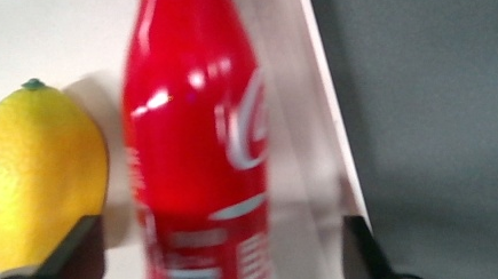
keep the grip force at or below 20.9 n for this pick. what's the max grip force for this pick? the max grip force is 20.9 n.
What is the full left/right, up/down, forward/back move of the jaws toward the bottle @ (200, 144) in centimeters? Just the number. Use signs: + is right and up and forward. (-0.4, 3.4, -1.2)
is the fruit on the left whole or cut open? whole, not cut
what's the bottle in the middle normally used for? it's used for holding a drink.
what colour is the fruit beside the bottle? the fruit is yellow.
